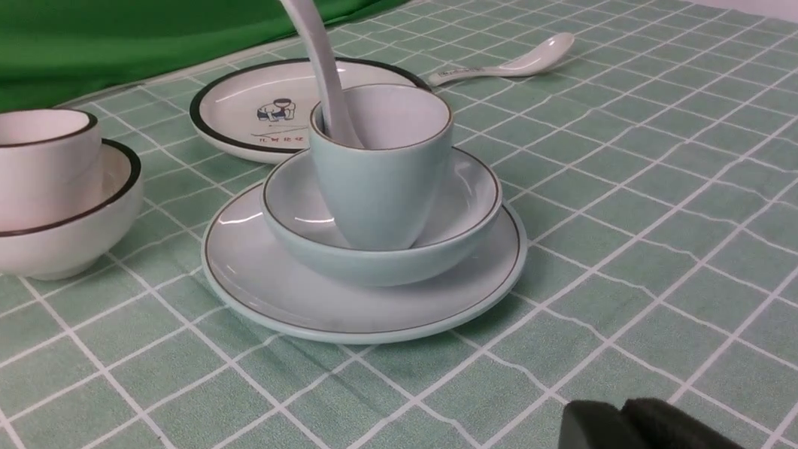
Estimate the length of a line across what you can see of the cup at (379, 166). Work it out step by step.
Actual span ≈ 6.8 cm
Opposite edges: (315, 166), (450, 166)
Apparent span = 450 − 315 = 135 px
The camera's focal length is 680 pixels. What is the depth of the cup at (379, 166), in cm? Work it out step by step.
Distance from the camera = focal length × actual span ÷ apparent span = 680 × 6.8 ÷ 135 = 34.3 cm
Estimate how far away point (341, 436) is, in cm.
29.1
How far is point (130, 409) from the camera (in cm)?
30.8
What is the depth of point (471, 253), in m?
0.371
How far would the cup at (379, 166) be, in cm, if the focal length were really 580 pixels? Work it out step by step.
Distance from the camera = focal length × actual span ÷ apparent span = 580 × 6.8 ÷ 135 = 29.2 cm
